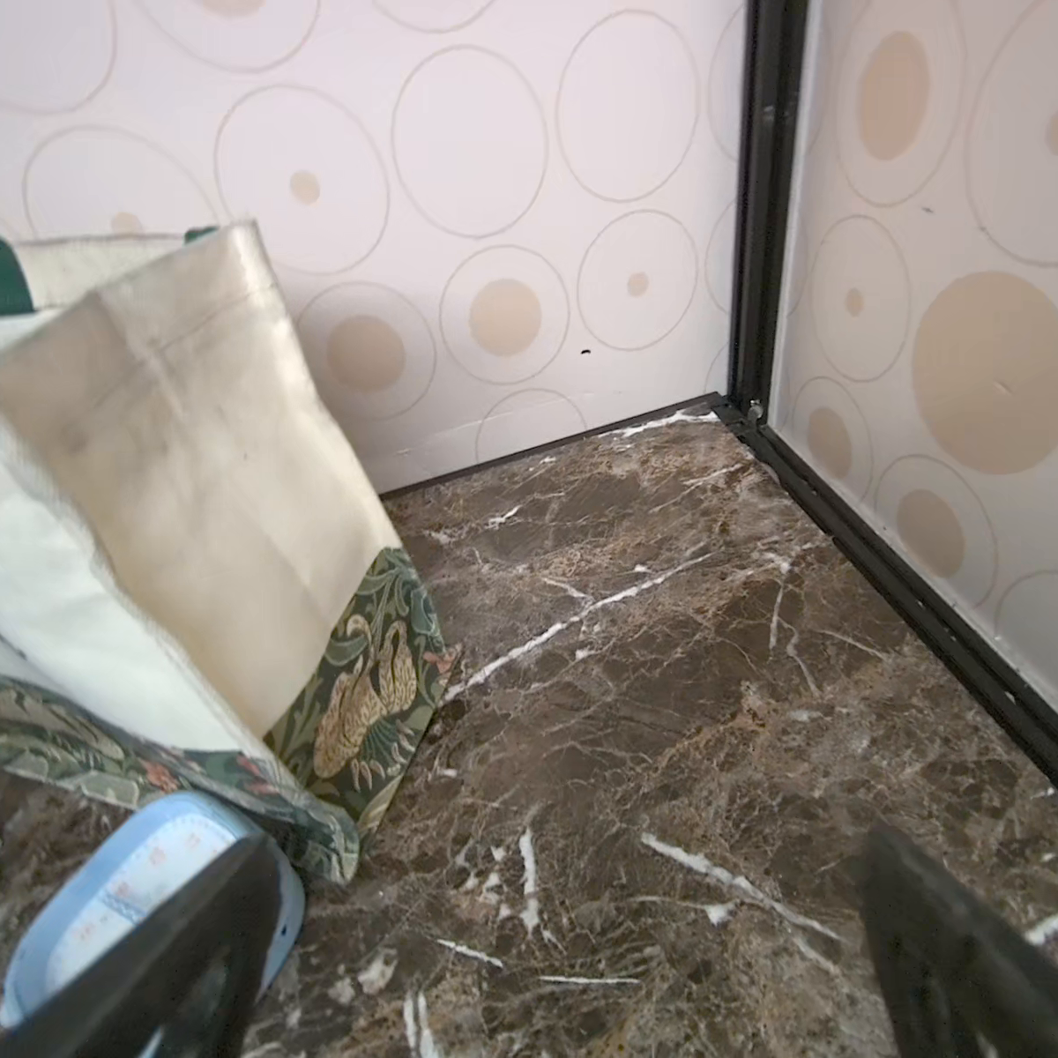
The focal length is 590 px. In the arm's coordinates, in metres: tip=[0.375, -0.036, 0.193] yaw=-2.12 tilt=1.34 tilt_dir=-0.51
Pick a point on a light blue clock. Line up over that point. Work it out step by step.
Light blue clock: at (126, 897)
Where the gripper would land: below the picture
Error right in the picture: about -0.211 m
Error up in the picture: about 0.056 m
Picture right, in the arm's axes = (cos(yaw), sin(yaw)) = (cos(-2.12), sin(-2.12)) = (-0.522, -0.853)
Picture up, in the arm's axes = (-sin(yaw), cos(yaw)) = (0.853, -0.522)
Move = error right * picture right + error up * picture up = -0.211 * (-0.522, -0.853) + 0.056 * (0.853, -0.522) = (0.158, 0.151) m
Target = tip + move = (0.375, -0.036) + (0.158, 0.151) = (0.533, 0.115) m
Length of the move = sqrt(0.158^2 + 0.151^2) = 0.219 m
Already lined up (within 0.02 m)? 0.219 >= 0.02, so no
